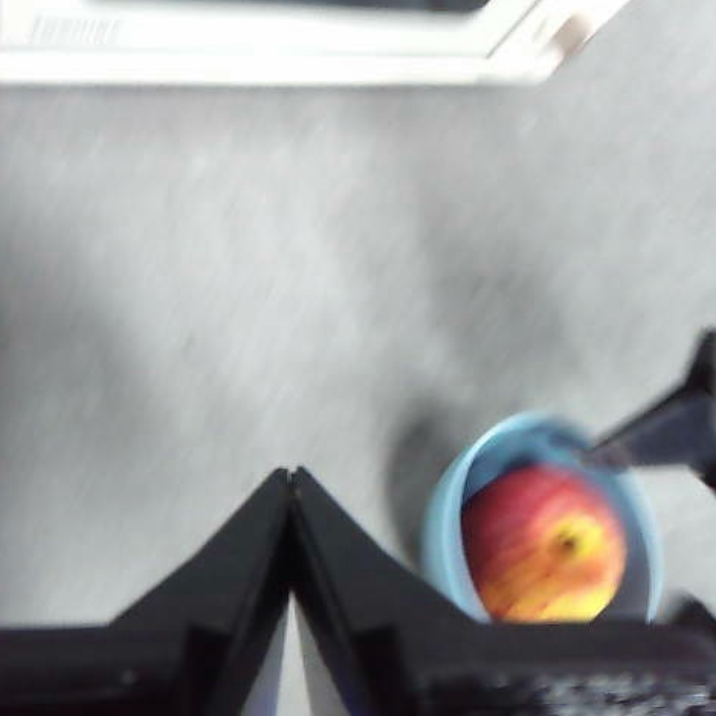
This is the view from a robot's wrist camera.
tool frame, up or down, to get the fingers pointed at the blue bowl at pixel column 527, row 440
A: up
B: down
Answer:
B
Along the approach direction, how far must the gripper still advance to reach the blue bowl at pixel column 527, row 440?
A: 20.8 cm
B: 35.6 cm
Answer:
A
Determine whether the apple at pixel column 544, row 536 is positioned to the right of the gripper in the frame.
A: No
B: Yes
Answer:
B
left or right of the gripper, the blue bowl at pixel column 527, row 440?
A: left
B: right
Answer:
B
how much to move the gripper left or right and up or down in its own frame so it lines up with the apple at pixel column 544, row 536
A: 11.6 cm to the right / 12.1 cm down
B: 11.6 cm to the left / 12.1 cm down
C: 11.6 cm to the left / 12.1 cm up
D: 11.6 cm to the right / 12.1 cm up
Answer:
A
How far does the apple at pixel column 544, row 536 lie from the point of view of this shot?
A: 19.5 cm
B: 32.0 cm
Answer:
B
